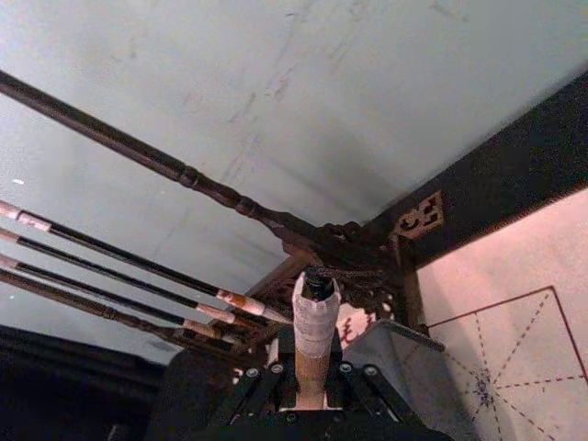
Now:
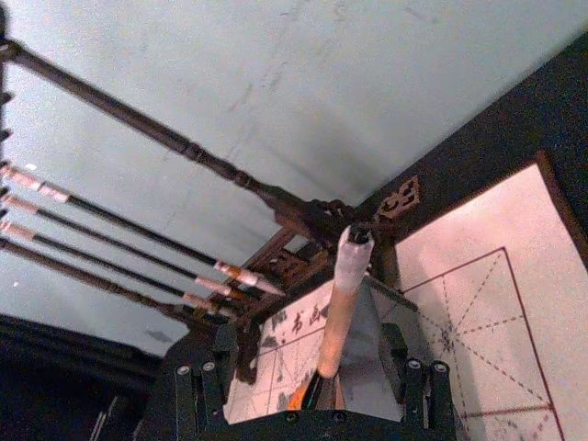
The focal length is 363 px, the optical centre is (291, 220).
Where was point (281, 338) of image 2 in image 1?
hidden
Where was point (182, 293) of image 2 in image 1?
[182, 320]
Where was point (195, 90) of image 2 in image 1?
[191, 100]
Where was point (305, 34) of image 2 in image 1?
[315, 37]
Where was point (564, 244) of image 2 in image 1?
out of view
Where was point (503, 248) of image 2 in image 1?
[552, 288]
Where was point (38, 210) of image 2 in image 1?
[19, 239]
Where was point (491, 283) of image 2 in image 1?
[537, 329]
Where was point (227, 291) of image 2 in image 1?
[231, 319]
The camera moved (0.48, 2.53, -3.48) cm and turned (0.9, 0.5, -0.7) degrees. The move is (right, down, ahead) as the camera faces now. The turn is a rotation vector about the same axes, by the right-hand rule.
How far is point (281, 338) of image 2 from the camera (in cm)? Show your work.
Match in image 1: hidden, so can't triangulate
Estimated depth: about 45.5 cm
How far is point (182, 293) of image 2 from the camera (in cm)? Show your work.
Match in image 1: (182, 320)
Lens distortion: small
Corrected for the turn = (182, 320) rotated by (-0.9, -0.5, 0.7) degrees = (177, 325)
Parallax in y = 325 - 293 = 32 px
Pixels from centre = 325 - 220 = 105 px
Depth = (focal length * move down - pixels from centre * move ahead) / parallax = (363 * 2.53 - 105 * (-3.48)) / 32 = (918.39 - (-365.4)) / 32 = 1283.79 / 32 = 40.1 cm
